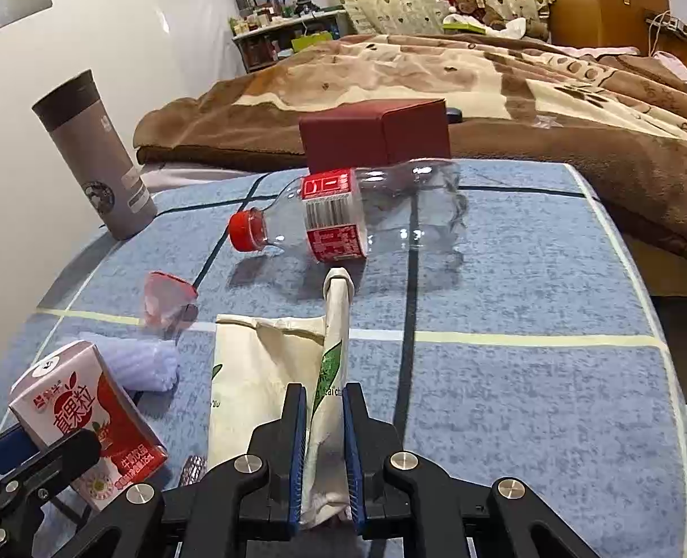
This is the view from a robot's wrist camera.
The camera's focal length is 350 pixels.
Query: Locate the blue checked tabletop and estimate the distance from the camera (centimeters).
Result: <524, 387>, 15 cm
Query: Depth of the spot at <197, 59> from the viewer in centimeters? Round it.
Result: 153
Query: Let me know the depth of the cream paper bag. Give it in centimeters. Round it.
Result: 12
